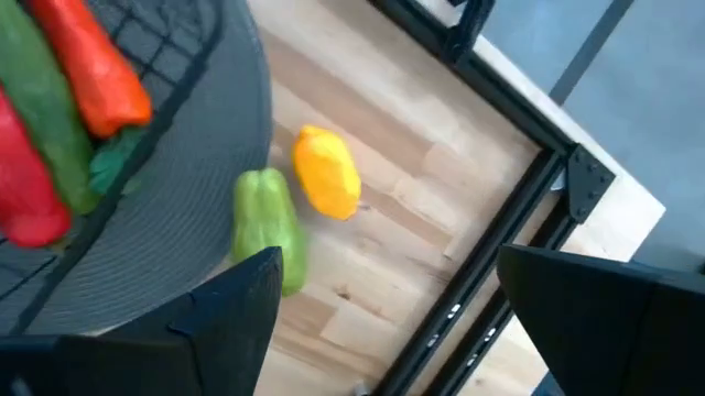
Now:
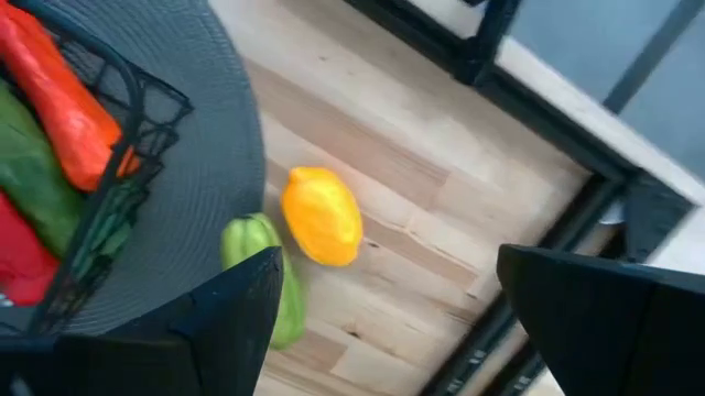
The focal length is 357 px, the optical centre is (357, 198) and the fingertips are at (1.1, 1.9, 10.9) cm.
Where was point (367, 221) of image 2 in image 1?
[362, 183]
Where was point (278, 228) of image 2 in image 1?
[287, 180]
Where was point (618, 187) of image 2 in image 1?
[561, 158]
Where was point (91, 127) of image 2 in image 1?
[113, 72]
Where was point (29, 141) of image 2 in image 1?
[51, 77]
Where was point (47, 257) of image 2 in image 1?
[56, 197]
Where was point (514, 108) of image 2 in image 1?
[485, 89]
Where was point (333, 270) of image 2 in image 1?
[329, 231]
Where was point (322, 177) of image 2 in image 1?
[328, 134]
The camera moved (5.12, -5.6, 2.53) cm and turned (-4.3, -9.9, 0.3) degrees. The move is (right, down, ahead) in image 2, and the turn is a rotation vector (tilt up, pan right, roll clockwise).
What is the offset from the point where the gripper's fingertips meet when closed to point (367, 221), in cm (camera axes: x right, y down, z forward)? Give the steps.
Match in image 1: (362, 183)
Lens distortion: small
With the camera's turn undone = (362, 183) rotated by (4.3, 9.9, -0.3) degrees = (425, 155)
Shift in y = 155 - 221 = -66 px
Pixels from centre = 155 - 198 = -43 px
Depth = (focal length · move down - pixels from centre · move ahead) / shift = (357 · (-5.6) - (-43) · 2.53) / (-66) = (-1999.2 - (-108.79)) / (-66) = -1890.41 / (-66) = 28.6 cm
Right of the camera = (x - centre x) · depth / focal length = (367 - 357) · 28.6 / 357 = 0.8 cm
Down from the camera = (y - centre y) · depth / focal length = (221 - 198) · 28.6 / 357 = 1.8 cm
From the fingertips = (right, down, depth) - fingertips = (0.8, 1.8, 28.6) - (1.1, 1.9, 10.9) = (-0.3, -0.1, 17.7) cm
Would closing now pinch that exact spot? no
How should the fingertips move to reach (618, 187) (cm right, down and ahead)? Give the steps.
Match in image 1: (561, 158)
Lens distortion: small
With the camera's turn undone = (561, 158) rotated by (4.3, 9.9, -0.3) degrees = (656, 122)
Shift in y = 122 - 187 = -65 px
Pixels from centre = 122 - 198 = -76 px
Depth = (focal length · move down - pixels from centre · move ahead) / shift = (357 · (-5.6) - (-76) · 2.53) / (-65) = (-1999.2 - (-192.28)) / (-65) = -1806.92 / (-65) = 27.8 cm
Right of the camera ≈ 20.6 cm
Down from the camera ≈ -0.9 cm
From the fingertips = (right, down, depth) - fingertips = (20.6, -0.9, 27.8) - (1.1, 1.9, 10.9) = (19.5, -2.8, 16.9) cm
Would closing now pinch that exact spot? no
